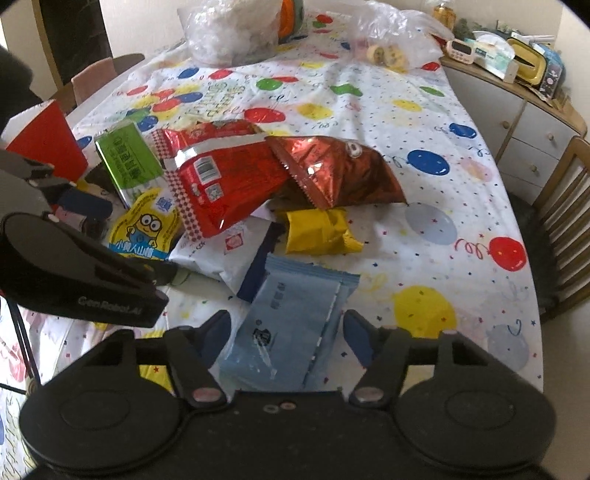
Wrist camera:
Q1. What distance separates the spot at pixel x=274, y=158 from the camera?
[A] 13.6 inches [B] 7.8 inches [C] 41.1 inches [D] 23.7 inches
A1. B

Q2. What's the z-distance of the spot at pixel x=379, y=163 from the camera?
[A] 14.8 inches [B] 7.3 inches
A2. B

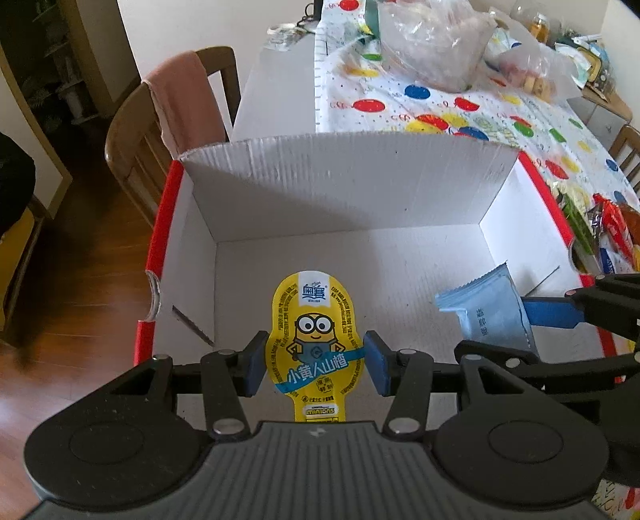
Q3. What distance separates the spot at pixel x=396, y=370 from the camera?
[A] 2.1 inches [B] 3.9 inches
A3. B

Q4. What's the z-distance of the spot at pixel x=81, y=121 from the camera?
[A] 72.1 inches [B] 108.4 inches [C] 47.9 inches
A4. A

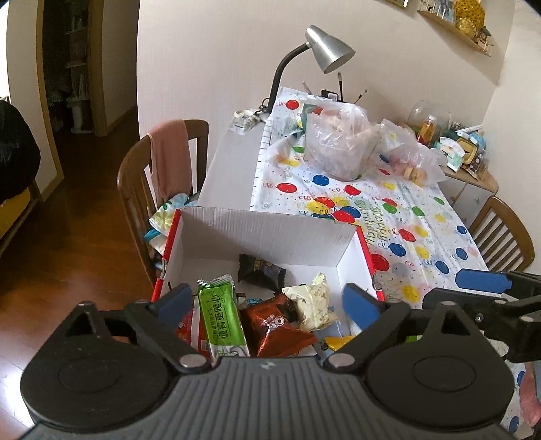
Q5. What distance separates the spot at pixel x=135, y=107 from the camera?
[A] 102.3 inches [B] 158.5 inches
A5. A

Q6. What's the z-distance of the spot at pixel x=211, y=221 from the camera?
[A] 6.9 inches [B] 3.3 inches [C] 14.3 inches [D] 1.6 inches
A6. C

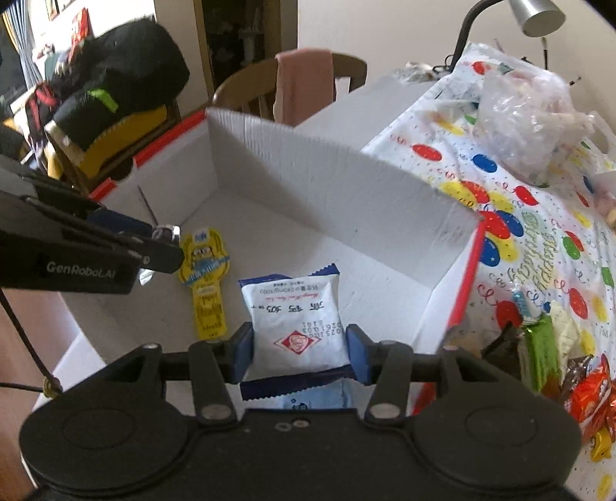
Q7. What distance separates the spot at pixel x=421, y=69 from the camera?
[A] 23.8 inches [B] 45.6 inches [C] 87.2 inches [D] 166.8 inches
A7. A

Q8. What's the z-distance of the spot at pixel x=494, y=283 from the camera?
[A] 10.5 inches [B] 22.9 inches
A8. A

